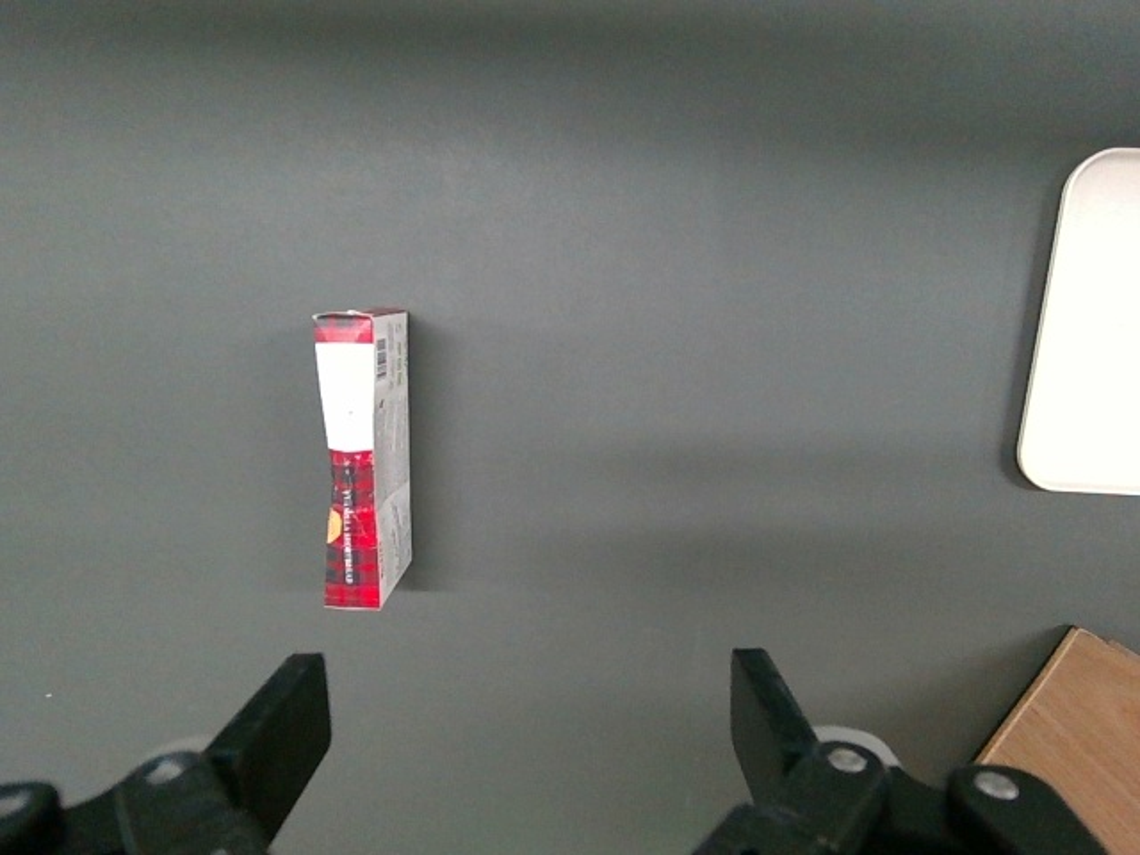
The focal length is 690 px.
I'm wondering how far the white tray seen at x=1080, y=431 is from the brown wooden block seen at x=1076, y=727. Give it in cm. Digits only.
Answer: 22.7
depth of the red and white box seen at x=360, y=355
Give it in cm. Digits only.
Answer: 42.6
